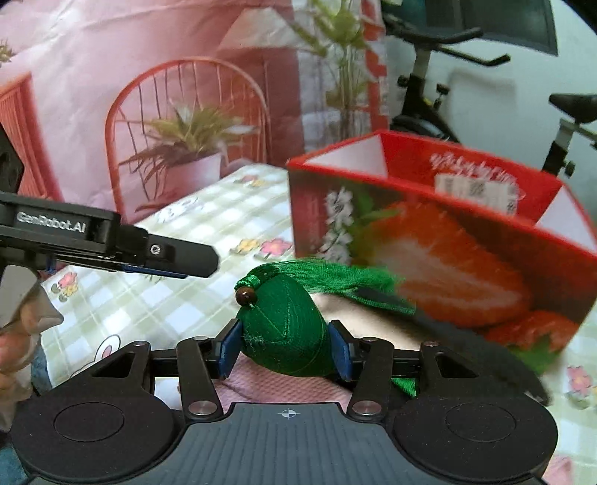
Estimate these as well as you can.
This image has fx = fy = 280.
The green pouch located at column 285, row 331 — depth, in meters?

0.121 m from the camera.

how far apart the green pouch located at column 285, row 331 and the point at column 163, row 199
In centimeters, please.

69.5 cm or so.

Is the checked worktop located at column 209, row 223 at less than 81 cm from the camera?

yes

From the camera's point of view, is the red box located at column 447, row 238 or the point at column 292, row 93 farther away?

The point at column 292, row 93 is further away.

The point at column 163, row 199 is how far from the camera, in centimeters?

That's 69.3 cm.

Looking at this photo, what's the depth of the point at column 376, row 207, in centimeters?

The depth is 24.6 cm.

